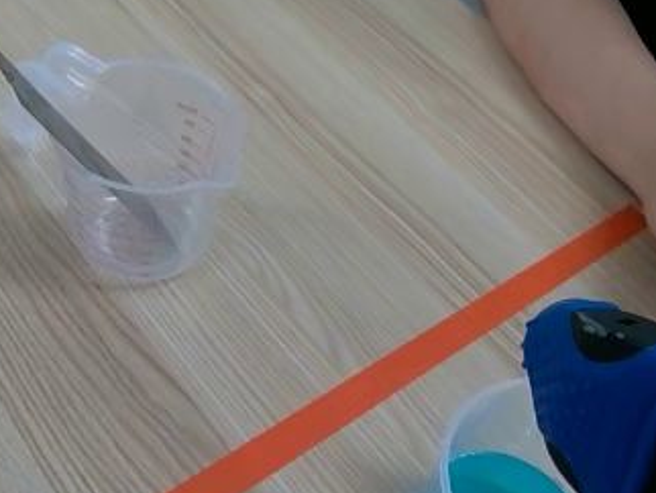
From where this photo was taken, how far away is the point at (x=76, y=326) in cm? Tell me briefly. Answer: About 40.2 centimetres from the camera.
Which sits closer to the camera, the point at (x=278, y=170) or the point at (x=345, y=329), in this frame? Tell me briefly. Answer: Looks like the point at (x=345, y=329).
Report the depth value at the point at (x=375, y=282). I need it in cm. Tell me briefly. Answer: 46.4 centimetres.
The point at (x=278, y=170) is how far from the point at (x=375, y=282) in cm? Tell me briefly. Answer: approx 10.0 centimetres
Compute the norm of the vector from the point at (x=210, y=473) to the point at (x=343, y=92). I need it in cm. Answer in a sentence. Answer: I get 30.2 centimetres.
